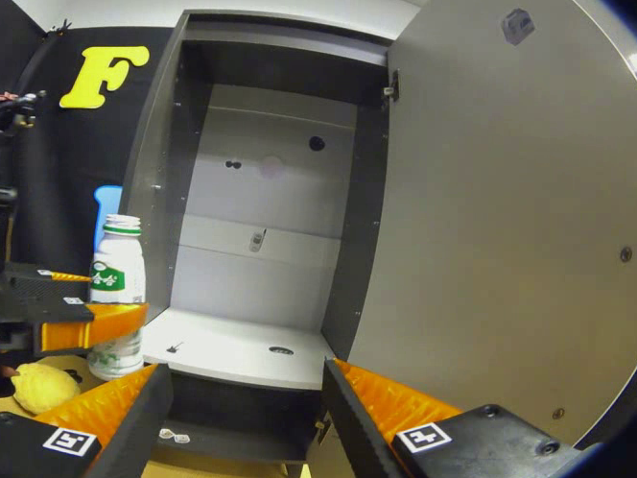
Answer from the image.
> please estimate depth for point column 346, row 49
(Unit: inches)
16.4 in
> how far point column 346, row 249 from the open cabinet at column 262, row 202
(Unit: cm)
20.6 cm
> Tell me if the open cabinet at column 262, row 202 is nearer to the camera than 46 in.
Yes
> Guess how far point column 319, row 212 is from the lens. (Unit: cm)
65.1 cm
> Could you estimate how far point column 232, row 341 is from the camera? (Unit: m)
0.484 m
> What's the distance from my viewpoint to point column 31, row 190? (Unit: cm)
60.1 cm
